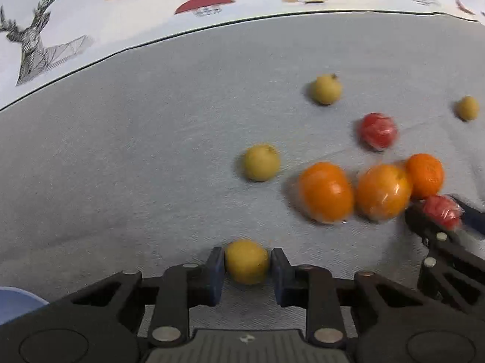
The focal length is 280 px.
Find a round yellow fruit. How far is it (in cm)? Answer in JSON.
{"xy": [248, 260], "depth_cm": 13.9}
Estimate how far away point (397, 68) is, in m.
0.259
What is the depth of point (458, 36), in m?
0.319
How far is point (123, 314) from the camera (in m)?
0.069
